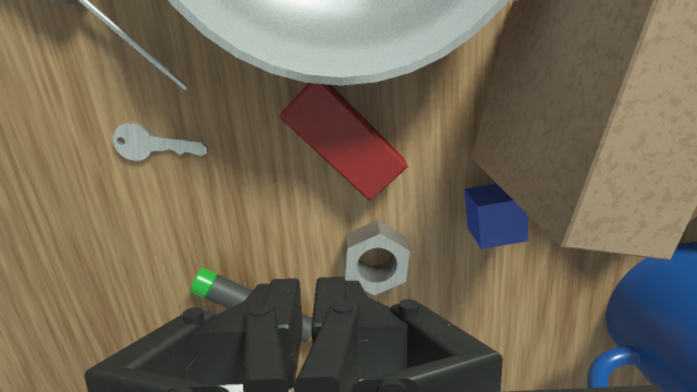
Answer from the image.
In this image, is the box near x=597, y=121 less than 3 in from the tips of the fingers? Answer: nope
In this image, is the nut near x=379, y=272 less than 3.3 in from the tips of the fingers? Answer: nope
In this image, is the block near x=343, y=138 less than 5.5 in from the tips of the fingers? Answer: yep
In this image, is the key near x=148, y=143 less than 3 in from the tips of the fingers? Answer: nope
